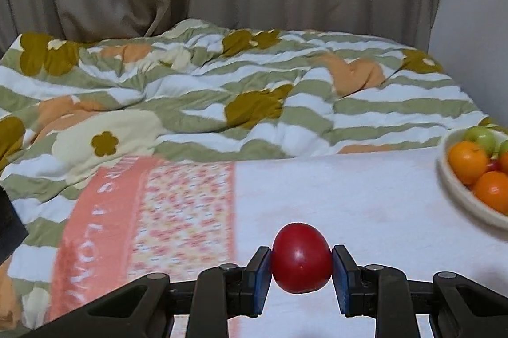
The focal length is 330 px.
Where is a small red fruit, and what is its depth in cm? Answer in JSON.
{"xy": [302, 263], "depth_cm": 13.9}
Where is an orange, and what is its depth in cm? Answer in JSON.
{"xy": [467, 159], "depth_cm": 38.4}
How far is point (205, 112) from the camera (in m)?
0.79
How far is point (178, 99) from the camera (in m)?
0.83
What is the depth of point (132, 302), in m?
0.09
